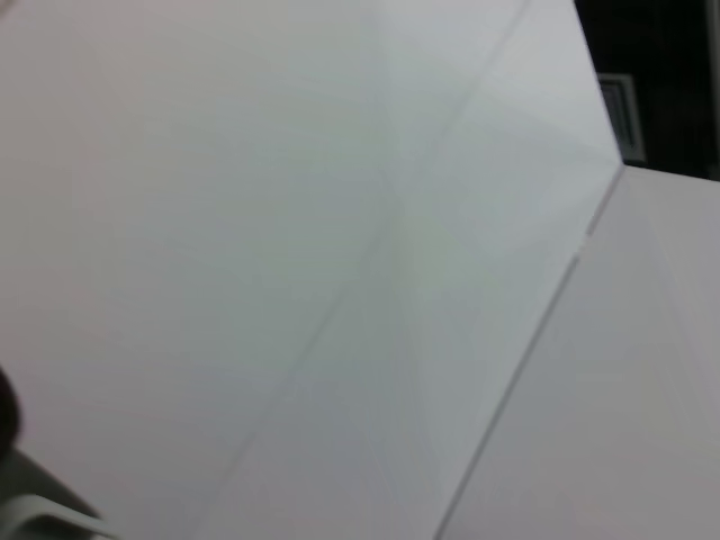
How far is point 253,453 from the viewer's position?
62.9 centimetres

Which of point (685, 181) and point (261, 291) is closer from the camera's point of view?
point (261, 291)

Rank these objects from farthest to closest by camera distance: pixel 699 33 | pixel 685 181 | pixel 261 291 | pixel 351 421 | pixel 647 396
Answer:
pixel 699 33 > pixel 685 181 > pixel 647 396 > pixel 351 421 > pixel 261 291

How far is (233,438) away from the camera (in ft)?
1.98

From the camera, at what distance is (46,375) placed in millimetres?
436

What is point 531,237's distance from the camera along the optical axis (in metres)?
0.96

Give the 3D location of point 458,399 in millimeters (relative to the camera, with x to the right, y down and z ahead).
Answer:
(136, 163, 885)

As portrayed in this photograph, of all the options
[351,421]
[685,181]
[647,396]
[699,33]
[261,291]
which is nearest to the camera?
[261,291]

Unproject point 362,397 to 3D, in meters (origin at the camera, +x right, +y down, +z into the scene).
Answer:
(0.011, 0.135, 0.743)

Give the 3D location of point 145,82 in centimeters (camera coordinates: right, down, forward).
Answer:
(-13.1, -12.1, 43.7)

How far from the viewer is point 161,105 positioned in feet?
1.47

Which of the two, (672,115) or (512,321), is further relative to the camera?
(672,115)

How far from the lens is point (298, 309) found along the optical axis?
613mm

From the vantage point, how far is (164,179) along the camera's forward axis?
0.46 m

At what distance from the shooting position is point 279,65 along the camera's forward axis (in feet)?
1.69

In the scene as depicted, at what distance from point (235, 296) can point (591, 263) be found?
0.67 metres

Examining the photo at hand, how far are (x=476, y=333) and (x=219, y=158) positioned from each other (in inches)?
19.84

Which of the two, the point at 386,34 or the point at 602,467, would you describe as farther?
the point at 602,467

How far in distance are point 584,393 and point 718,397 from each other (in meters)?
0.16

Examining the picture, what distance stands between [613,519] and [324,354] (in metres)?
0.43

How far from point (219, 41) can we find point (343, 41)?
5.05 inches

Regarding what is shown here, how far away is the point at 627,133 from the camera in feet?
8.91

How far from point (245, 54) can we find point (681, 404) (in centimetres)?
70.4
